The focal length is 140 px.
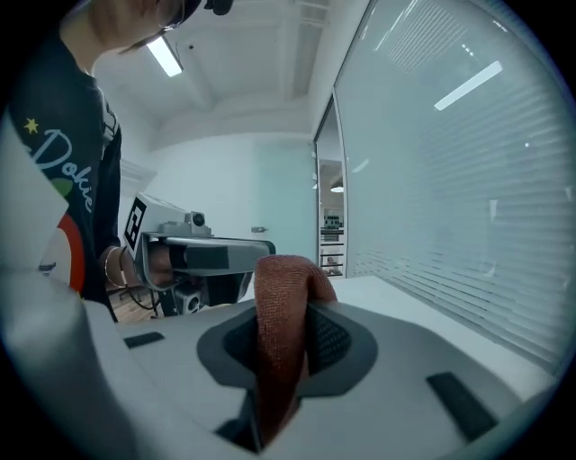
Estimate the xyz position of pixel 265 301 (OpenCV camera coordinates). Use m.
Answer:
(-0.015, 0.045, 0.076)

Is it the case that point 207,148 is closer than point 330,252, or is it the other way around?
point 207,148

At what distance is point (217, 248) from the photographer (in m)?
0.111

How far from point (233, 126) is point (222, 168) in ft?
2.555

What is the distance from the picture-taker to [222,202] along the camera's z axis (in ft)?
6.022

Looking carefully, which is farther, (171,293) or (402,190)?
(402,190)

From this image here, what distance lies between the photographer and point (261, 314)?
7.4 cm

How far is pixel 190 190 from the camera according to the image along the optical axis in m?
1.821

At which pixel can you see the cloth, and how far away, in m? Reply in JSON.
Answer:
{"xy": [280, 333], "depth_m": 0.072}

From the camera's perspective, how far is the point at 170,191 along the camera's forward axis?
1810 millimetres

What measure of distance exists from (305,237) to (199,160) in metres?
2.061

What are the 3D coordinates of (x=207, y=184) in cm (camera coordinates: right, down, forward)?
(-123.6, -64.9, 182.4)

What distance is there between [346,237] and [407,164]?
653mm

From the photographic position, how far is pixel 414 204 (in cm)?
39.1

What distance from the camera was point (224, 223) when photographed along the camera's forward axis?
6.046 ft

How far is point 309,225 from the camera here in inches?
74.37

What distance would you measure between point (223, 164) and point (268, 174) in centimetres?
71.9

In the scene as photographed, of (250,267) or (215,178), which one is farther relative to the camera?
(215,178)
